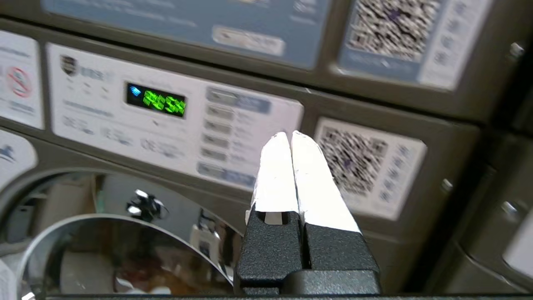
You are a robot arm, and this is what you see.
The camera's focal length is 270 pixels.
Exceeds 0.05 metres in width: the display located at x=148, y=98?
A) Yes B) No
Answer:
B)
